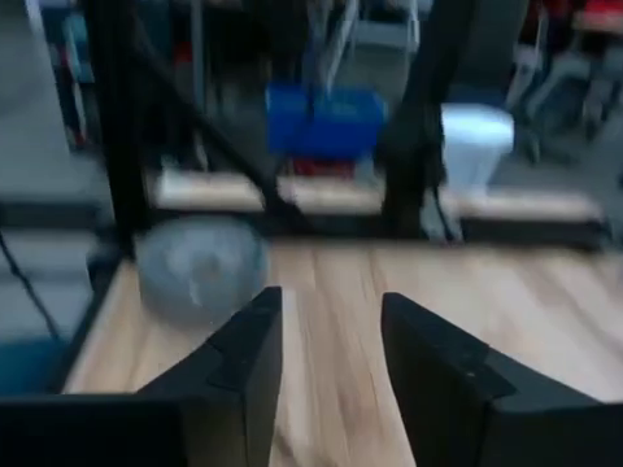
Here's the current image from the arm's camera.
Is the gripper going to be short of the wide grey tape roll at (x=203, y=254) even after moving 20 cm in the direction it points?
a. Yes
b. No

a. Yes

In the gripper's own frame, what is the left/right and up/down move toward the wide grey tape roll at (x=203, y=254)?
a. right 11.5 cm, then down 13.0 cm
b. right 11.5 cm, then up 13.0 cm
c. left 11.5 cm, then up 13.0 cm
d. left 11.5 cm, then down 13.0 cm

d. left 11.5 cm, then down 13.0 cm

